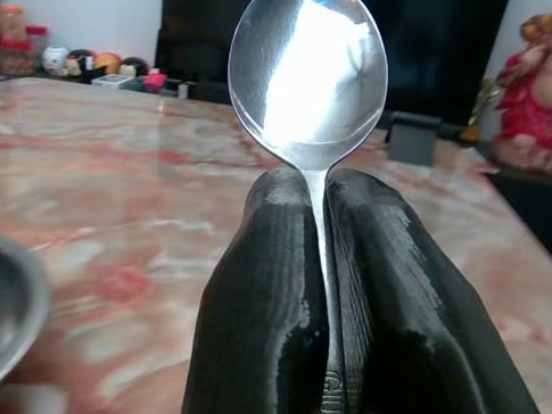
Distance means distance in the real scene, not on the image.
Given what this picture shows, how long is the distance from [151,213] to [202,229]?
53mm

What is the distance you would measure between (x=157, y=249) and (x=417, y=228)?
1.009ft

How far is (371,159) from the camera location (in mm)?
682

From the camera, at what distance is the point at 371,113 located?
11.7cm

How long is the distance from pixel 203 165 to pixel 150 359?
0.334 m

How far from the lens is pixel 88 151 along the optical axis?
55.0 cm

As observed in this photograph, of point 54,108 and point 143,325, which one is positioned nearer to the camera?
point 143,325

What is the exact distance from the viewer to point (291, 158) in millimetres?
114

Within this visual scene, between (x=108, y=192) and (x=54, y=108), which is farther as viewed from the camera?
(x=54, y=108)

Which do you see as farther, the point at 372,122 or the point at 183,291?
the point at 183,291

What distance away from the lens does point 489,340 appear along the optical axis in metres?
0.067

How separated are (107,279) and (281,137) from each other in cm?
23.8

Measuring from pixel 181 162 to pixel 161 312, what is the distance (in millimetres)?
299

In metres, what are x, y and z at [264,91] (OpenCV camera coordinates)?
(-0.003, -0.030, 0.118)

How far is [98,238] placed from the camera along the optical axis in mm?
361

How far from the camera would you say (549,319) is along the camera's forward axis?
13.81 inches

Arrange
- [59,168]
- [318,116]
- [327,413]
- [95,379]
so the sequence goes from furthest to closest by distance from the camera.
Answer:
[59,168], [95,379], [318,116], [327,413]

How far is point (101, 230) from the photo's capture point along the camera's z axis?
373 mm

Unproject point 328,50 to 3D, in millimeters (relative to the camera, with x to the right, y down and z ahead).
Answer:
(13, -40, 118)

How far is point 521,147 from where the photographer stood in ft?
4.611

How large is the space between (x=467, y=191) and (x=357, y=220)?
572 millimetres

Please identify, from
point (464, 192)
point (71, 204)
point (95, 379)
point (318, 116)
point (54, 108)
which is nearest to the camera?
point (318, 116)

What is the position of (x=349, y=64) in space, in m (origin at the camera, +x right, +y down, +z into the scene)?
(0.019, -0.036, 0.118)
